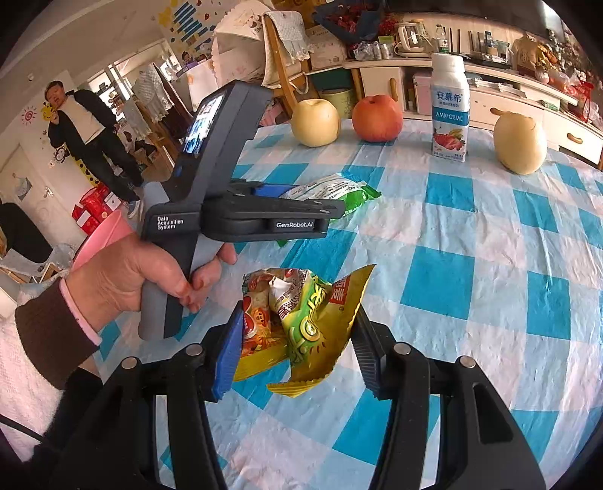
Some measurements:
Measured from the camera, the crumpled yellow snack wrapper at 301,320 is 11cm away.
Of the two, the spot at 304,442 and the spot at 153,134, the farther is the spot at 153,134.
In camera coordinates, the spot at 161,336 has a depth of 16cm.
